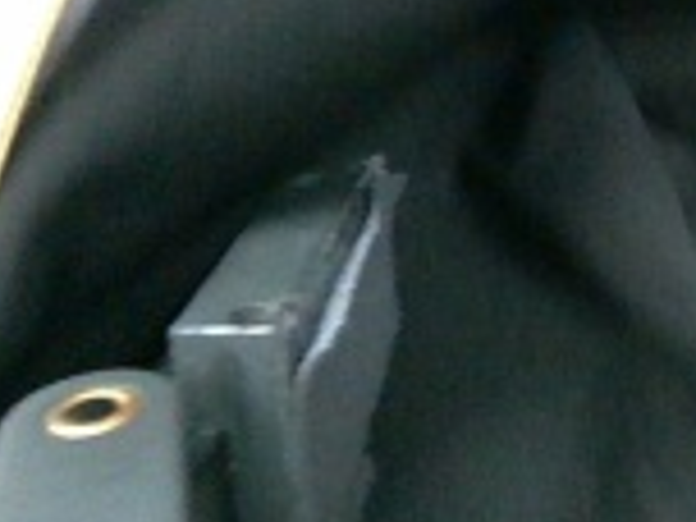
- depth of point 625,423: 5.0 in
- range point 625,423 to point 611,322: 0.5 in
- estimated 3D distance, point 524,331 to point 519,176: 0.8 in
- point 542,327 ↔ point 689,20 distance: 1.7 in
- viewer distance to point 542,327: 4.9 in
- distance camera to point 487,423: 4.7 in
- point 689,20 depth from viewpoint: 4.6 in
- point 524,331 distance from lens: 4.8 in
